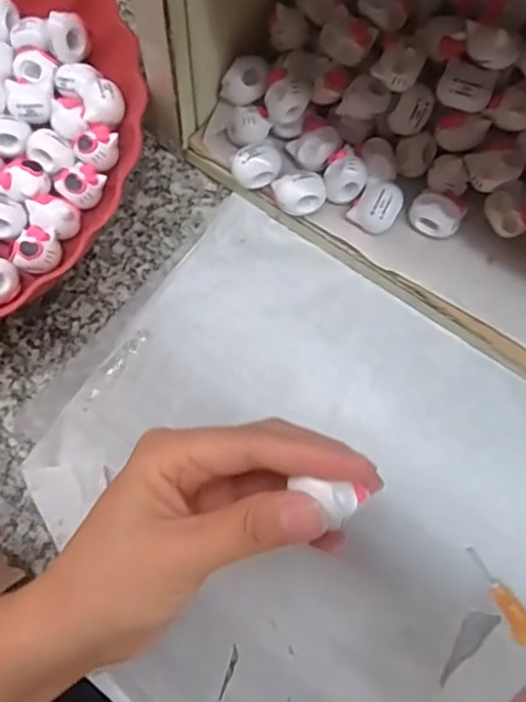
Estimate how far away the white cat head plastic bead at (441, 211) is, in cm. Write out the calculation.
Endpoints: (411, 203), (459, 226)
Real size ≈ 2.7 cm
Size in the image = √((459 - 411)² + (226 - 203)²) = 53 px
Focal length ≈ 600 px
Distance = focal length × real size / size in the image = 600 × 2.7 / 53 = 30.6 cm
